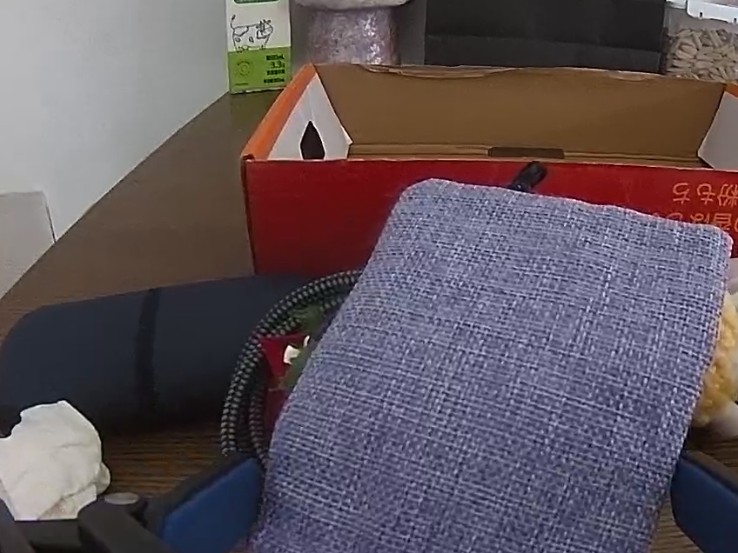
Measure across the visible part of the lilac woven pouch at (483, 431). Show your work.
Actual span ≈ 9.2 cm
Endpoints: (295, 388), (671, 475)
Span in pixels = √((671 - 295)² + (475 - 388)²) = 386 px
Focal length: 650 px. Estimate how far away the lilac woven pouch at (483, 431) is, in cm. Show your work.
Distance from the camera = focal length × actual span / span in pixels = 650 × 9.2 / 386 = 15.5 cm
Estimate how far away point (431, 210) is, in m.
0.189
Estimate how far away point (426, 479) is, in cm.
14.1
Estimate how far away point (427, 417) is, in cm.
14.7
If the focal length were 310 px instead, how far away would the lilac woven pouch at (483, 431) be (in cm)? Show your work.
Distance from the camera = focal length × actual span / span in pixels = 310 × 9.2 / 386 = 7.4 cm
